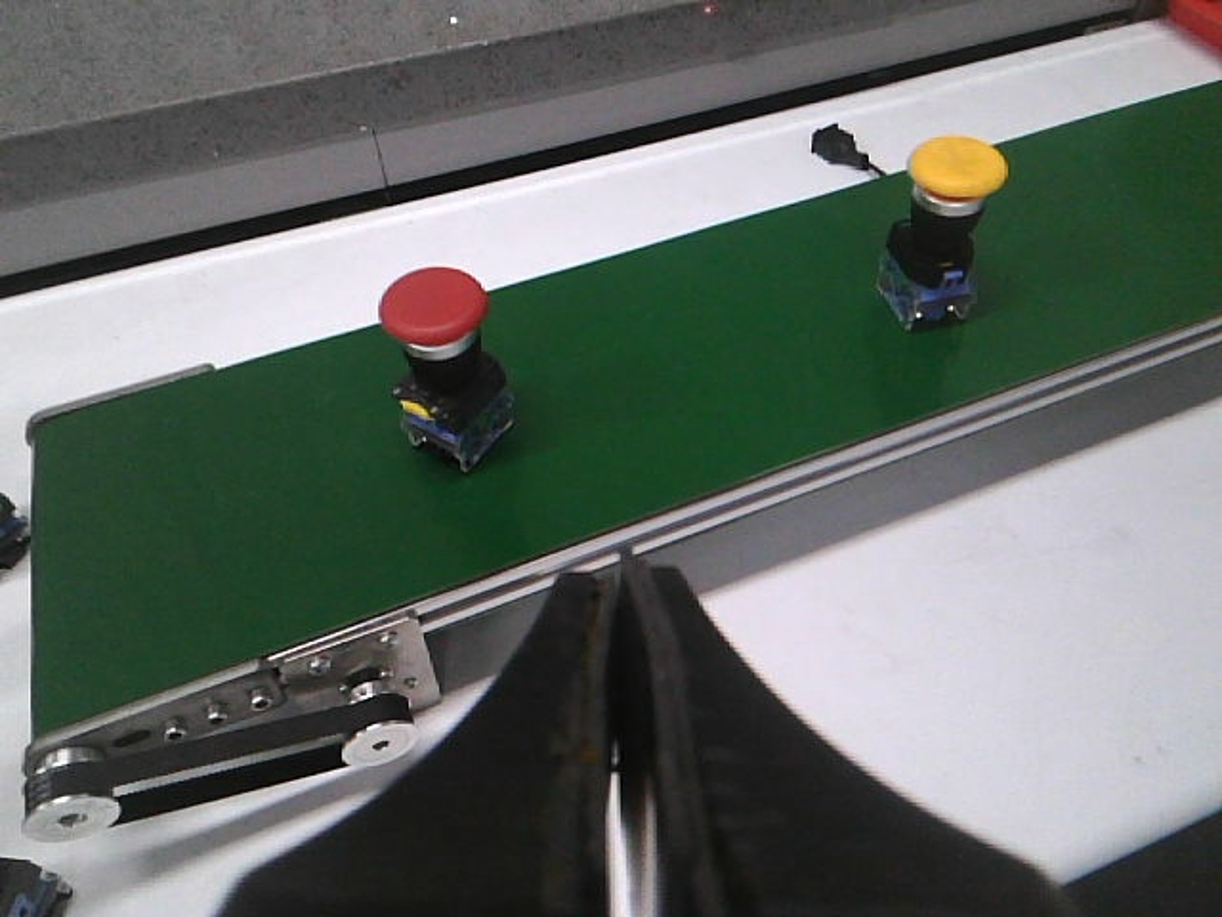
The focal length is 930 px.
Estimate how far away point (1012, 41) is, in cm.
70.2
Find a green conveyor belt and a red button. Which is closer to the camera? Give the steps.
Green conveyor belt: at (231, 514), depth ≈ 36.3 cm
Red button: at (434, 306), depth ≈ 31.9 cm
Compare the depths: 31.9 < 36.3
Closer to the camera: red button
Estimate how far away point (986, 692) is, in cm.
37.8
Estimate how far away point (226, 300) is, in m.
0.547
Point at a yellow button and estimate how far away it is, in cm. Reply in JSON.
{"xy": [951, 167], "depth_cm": 35.9}
